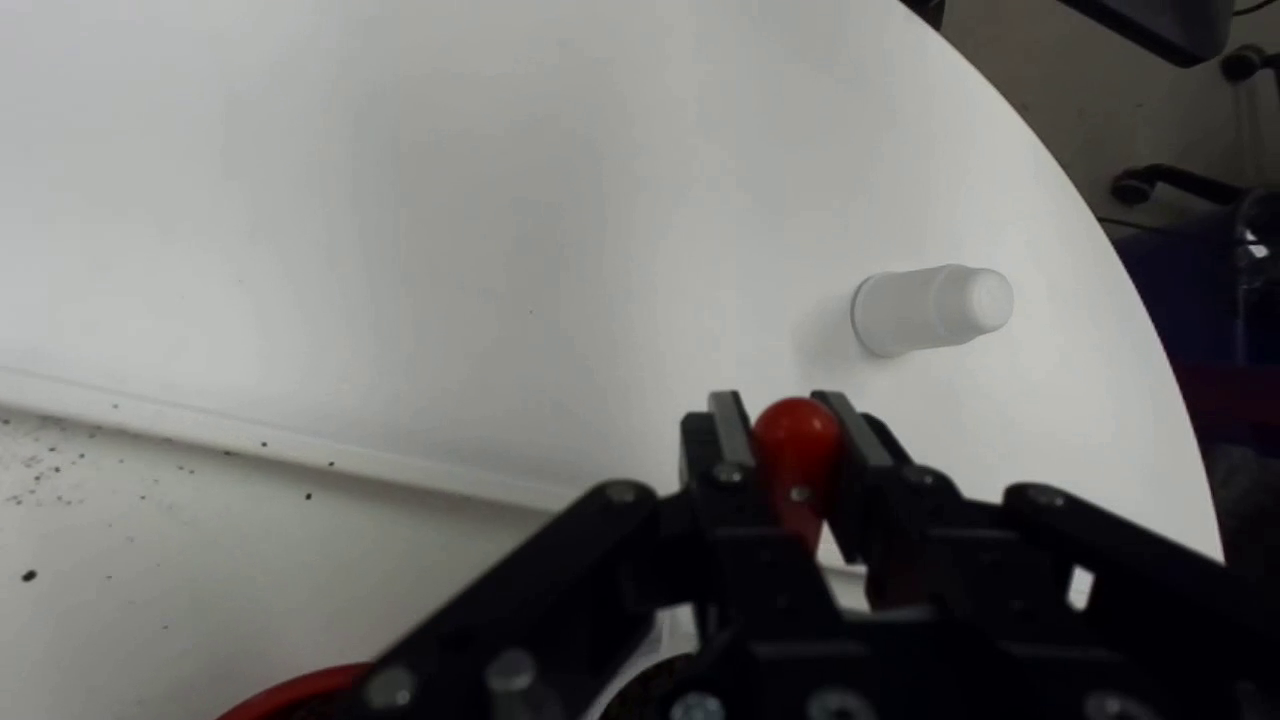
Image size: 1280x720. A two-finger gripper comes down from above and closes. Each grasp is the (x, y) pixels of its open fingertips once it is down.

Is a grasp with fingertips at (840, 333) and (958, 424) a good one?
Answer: No

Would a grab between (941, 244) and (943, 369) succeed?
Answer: Yes

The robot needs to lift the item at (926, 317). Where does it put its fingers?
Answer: [[921, 246], [944, 369]]

